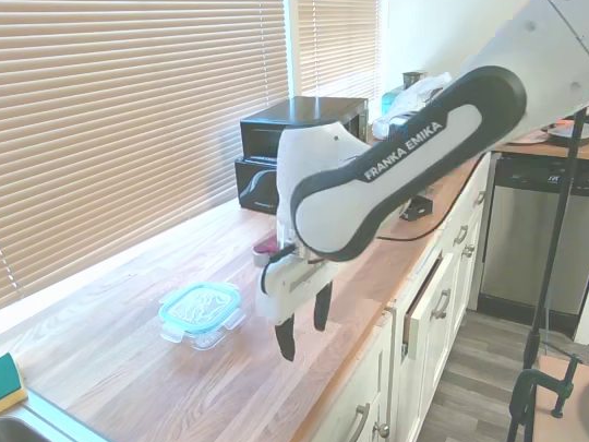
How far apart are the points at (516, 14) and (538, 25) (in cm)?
3.5
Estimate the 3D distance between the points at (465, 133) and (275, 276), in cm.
29.0
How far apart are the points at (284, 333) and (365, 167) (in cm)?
31.7
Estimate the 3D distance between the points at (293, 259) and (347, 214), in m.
0.176
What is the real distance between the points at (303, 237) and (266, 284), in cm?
12.2
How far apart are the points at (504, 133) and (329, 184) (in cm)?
16.2
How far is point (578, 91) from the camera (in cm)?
35.8
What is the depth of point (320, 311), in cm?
70.9
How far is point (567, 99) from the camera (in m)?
0.363
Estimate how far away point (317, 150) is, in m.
0.526
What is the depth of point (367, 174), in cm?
41.2
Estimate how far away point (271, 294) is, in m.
0.558
